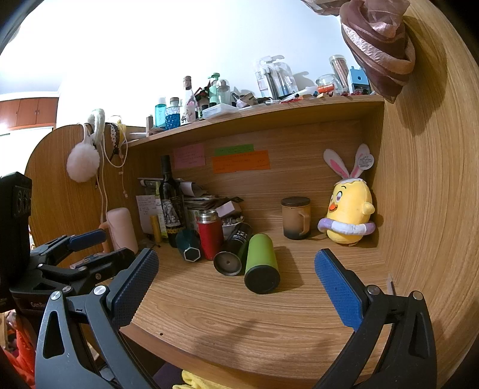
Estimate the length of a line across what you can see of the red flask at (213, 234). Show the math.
True size ≈ 5.9 cm
Endpoints: (199, 236), (222, 233)
Apparent size = √((222 − 199)² + (236 − 233)²) = 23 px
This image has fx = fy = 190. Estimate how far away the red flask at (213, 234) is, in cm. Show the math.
Distance from the camera = focal length × true size / apparent size = 190 × 5.9 / 23 = 48.7 cm
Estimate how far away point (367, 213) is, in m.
0.349
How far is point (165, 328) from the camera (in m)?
0.233
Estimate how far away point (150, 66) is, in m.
0.708
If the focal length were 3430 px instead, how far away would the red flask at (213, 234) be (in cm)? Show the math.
Distance from the camera = focal length × true size / apparent size = 3430 × 5.9 / 23 = 879.9 cm
